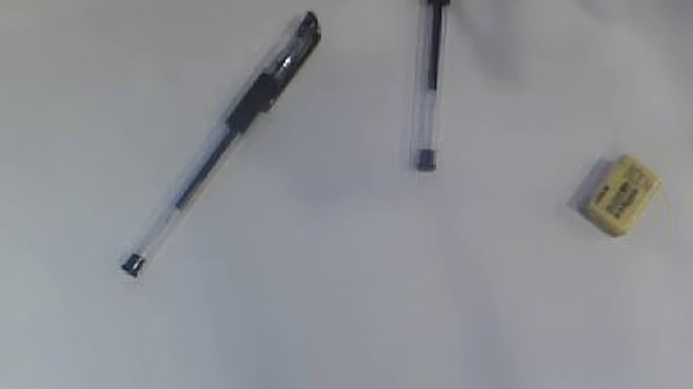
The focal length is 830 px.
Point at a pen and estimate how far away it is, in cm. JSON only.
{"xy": [262, 95], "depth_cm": 38.6}
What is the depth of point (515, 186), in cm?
39.8
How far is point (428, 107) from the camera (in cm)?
40.0
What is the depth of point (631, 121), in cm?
40.9
